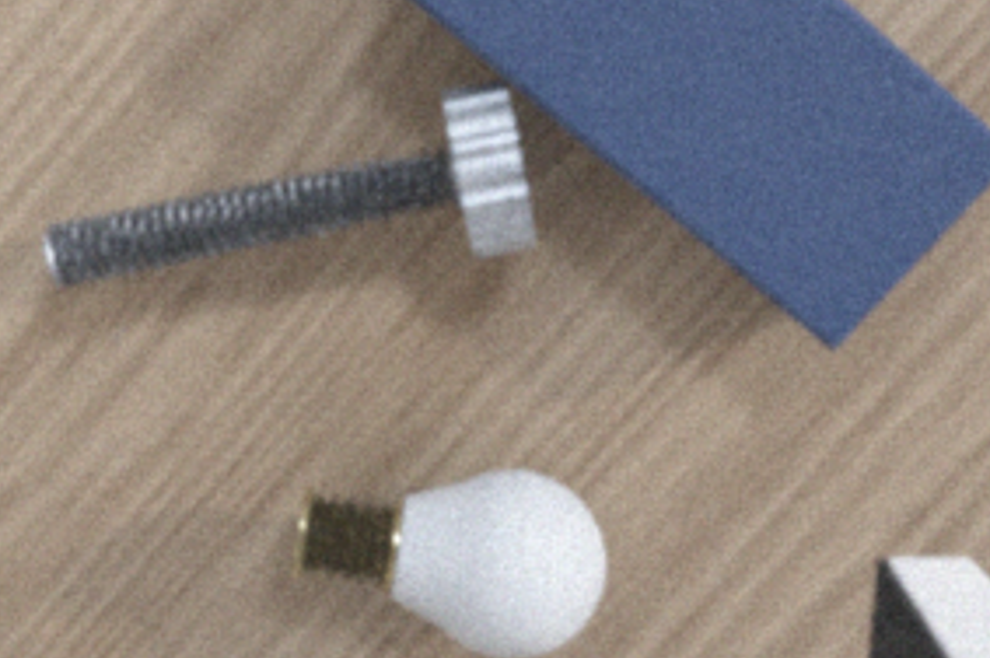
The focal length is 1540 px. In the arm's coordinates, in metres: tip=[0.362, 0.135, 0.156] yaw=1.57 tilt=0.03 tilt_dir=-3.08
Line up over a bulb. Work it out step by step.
Bulb: pixel (470, 558)
Going straight down, the gripper lands at: (350, 425)
Error right in the picture: about 0.015 m
Error up in the picture: about -0.009 m
Picture right, in the arm's axes = (cos(yaw), sin(yaw)) = (cos(1.57), sin(1.57)) = (0.001, 1.000)
Picture up, in the arm's axes = (-sin(yaw), cos(yaw)) = (-1.000, 0.001)
Move = error right * picture right + error up * picture up = 0.015 * (0.001, 1.000) + (-0.009) * (-1.000, 0.001) = (0.009, 0.015) m
Target = tip + move = (0.362, 0.135) + (0.009, 0.015) = (0.371, 0.150) m
Length of the move = sqrt(0.009^2 + 0.015^2) = 0.017 m
Lined up before the move (within 0.02 m)? 0.017 < 0.02, so yes
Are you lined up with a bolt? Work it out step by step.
Bolt: pixel (320, 201)
Going straight down, the gripper lands at: (350, 425)
Error right in the picture: about -0.002 m
Error up in the picture: about 0.031 m
Picture right, in the arm's axes = (cos(yaw), sin(yaw)) = (cos(1.57), sin(1.57)) = (0.001, 1.000)
Picture up, in the arm's axes = (-sin(yaw), cos(yaw)) = (-1.000, 0.001)
Move = error right * picture right + error up * picture up = -0.002 * (0.001, 1.000) + 0.031 * (-1.000, 0.001) = (-0.031, -0.002) m
Target = tip + move = (0.362, 0.135) + (-0.031, -0.002) = (0.331, 0.133) m
Length of the move = sqrt((-0.031)^2 + (-0.002)^2) = 0.031 m
Lined up (within 0.02 m)? 0.031 >= 0.02, so no
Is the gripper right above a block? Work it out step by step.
Block: pixel (701, 57)
Going straight down, the gripper lands at: (350, 425)
Error right in the picture: about 0.039 m
Error up in the picture: about 0.047 m
Picture right, in the arm's axes = (cos(yaw), sin(yaw)) = (cos(1.57), sin(1.57)) = (0.001, 1.000)
Picture up, in the arm's axes = (-sin(yaw), cos(yaw)) = (-1.000, 0.001)
Move = error right * picture right + error up * picture up = 0.039 * (0.001, 1.000) + 0.047 * (-1.000, 0.001) = (-0.047, 0.039) m
Target = tip + move = (0.362, 0.135) + (-0.047, 0.039) = (0.315, 0.174) m
Length of the move = sqrt((-0.047)^2 + 0.039^2) = 0.061 m
Lined up (within 0.02 m)? 0.061 >= 0.02, so no
